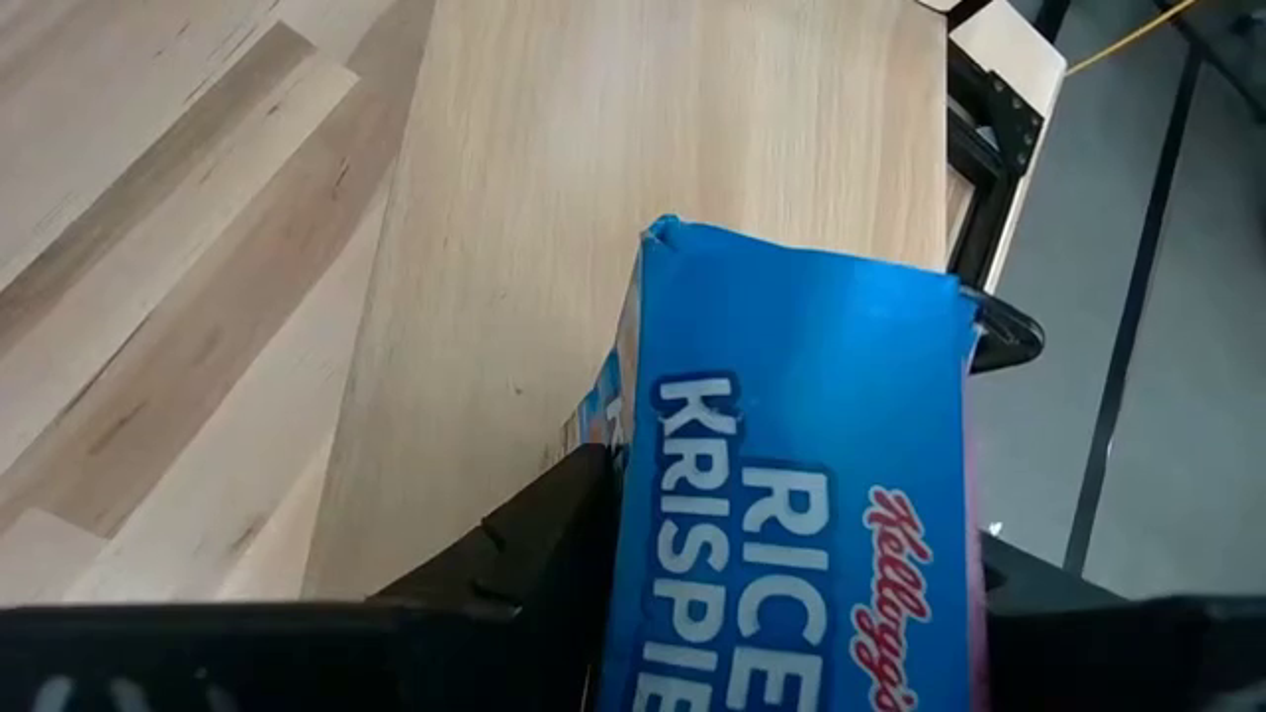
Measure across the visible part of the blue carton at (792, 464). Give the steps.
True size ≈ 3.3 cm
Edges: (623, 464), (962, 465)
Size in the image = √((962 − 623)² + (465 − 464)²) = 339 px
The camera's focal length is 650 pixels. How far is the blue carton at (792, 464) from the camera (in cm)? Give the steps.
Depth = focal length × true size / size in the image = 650 × 3.3 / 339 = 6.3 cm
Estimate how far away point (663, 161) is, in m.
0.205
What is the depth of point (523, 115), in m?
0.189
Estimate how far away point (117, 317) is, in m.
0.264
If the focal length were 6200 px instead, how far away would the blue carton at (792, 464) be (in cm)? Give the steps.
Depth = focal length × true size / size in the image = 6200 × 3.3 / 339 = 60.4 cm
